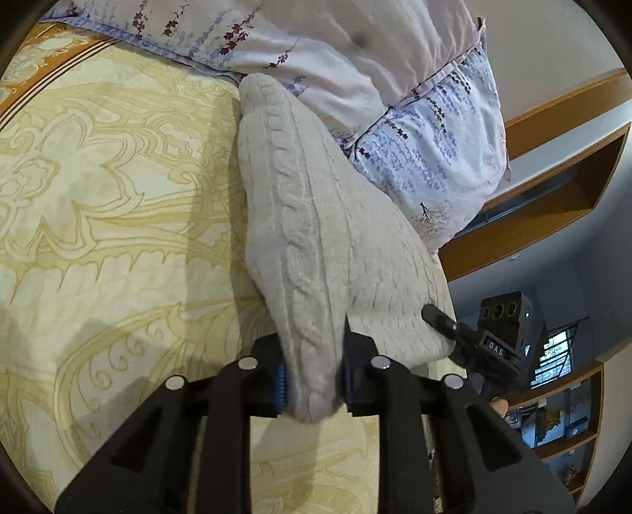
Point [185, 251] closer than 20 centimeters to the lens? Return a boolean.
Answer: true
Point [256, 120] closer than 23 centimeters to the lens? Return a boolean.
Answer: true
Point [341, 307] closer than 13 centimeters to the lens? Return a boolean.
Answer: true
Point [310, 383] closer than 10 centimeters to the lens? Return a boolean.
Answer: true
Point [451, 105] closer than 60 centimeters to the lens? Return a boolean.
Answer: true
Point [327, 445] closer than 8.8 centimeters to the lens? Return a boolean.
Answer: false
